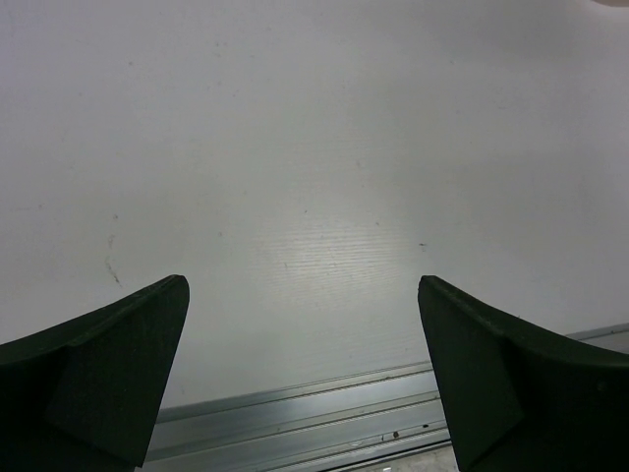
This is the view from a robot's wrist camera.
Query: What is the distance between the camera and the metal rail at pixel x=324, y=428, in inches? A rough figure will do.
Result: 14
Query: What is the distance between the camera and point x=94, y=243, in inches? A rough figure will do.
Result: 13
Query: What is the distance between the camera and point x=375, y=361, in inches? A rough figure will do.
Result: 15
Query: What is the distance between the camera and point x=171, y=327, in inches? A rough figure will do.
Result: 5
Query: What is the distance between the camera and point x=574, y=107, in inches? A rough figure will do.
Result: 19
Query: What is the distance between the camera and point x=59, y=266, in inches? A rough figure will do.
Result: 13
